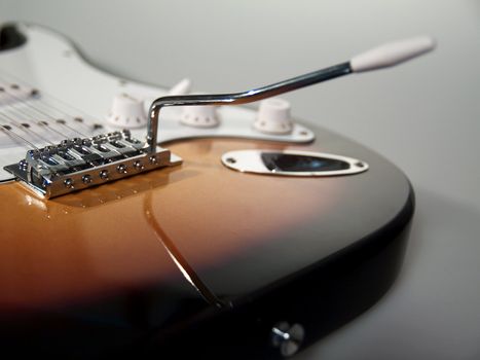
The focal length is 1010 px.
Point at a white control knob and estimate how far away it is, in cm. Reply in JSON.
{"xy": [273, 116], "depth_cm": 54.8}
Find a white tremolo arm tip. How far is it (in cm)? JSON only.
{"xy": [392, 54], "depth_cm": 42.2}
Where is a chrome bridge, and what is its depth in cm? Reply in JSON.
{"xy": [87, 163], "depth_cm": 46.0}
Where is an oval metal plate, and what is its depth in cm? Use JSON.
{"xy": [270, 169], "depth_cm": 49.9}
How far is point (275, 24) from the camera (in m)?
0.626
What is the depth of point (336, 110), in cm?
61.1
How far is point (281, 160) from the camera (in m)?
0.511
